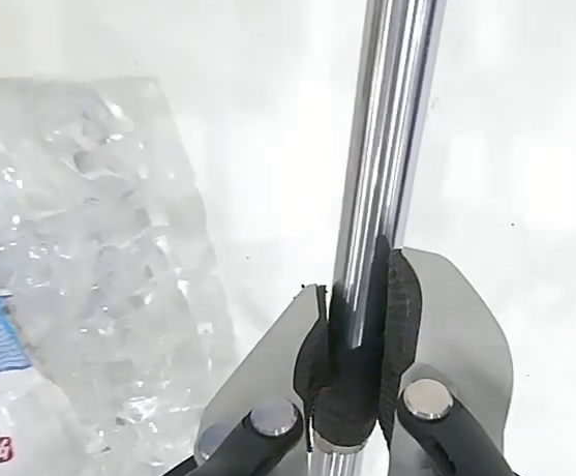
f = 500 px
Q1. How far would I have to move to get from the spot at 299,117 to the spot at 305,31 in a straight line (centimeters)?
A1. I get 2.4 cm.

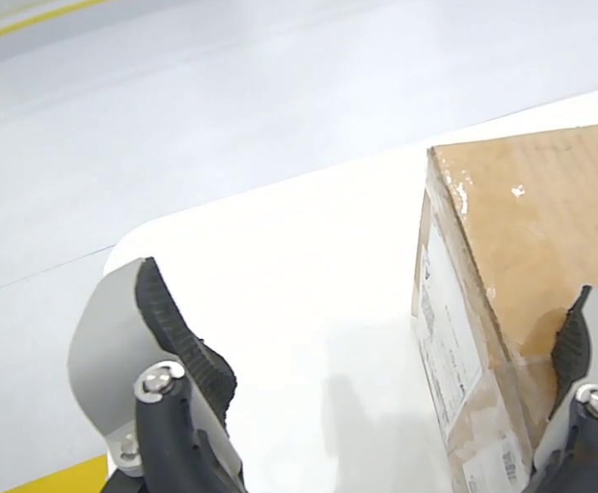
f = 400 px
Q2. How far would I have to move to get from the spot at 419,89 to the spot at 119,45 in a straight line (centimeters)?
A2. I get 140.2 cm.

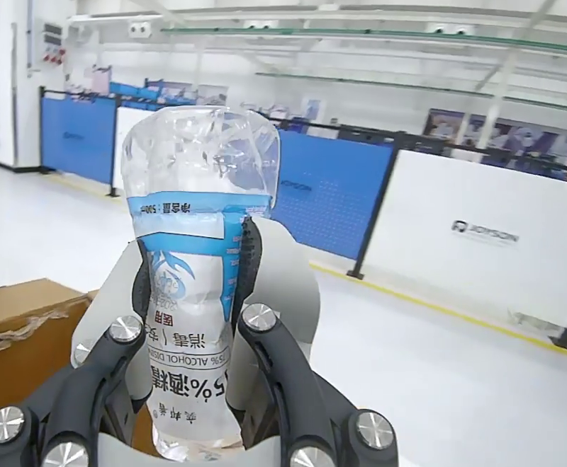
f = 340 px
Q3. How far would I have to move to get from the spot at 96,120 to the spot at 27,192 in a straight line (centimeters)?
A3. I get 116.1 cm.

